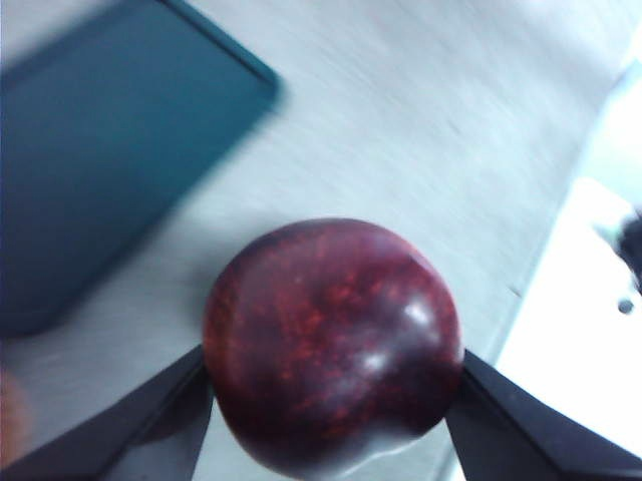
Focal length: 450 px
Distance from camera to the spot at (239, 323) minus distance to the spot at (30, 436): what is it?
-16.5 cm.
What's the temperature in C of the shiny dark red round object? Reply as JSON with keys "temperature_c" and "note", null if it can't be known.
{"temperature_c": null, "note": "can't tell temperature from a photo"}
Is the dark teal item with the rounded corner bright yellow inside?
No, it's dark teal all over where it can be seen.
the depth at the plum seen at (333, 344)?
8.2 cm.
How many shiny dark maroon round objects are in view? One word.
One
